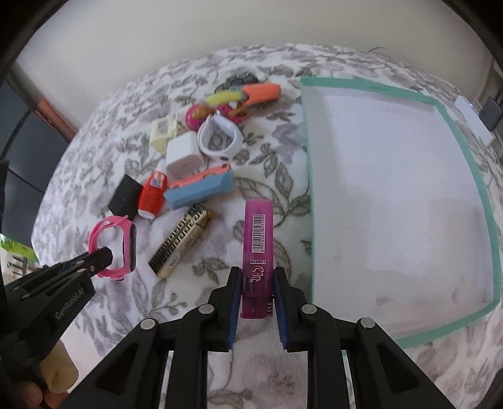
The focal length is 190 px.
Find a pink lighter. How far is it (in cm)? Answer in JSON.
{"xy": [257, 244], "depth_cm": 12.4}
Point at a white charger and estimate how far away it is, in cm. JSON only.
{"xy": [184, 156], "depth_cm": 18.9}
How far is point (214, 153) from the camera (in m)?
0.192
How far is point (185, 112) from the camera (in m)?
0.264
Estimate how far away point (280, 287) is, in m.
0.097
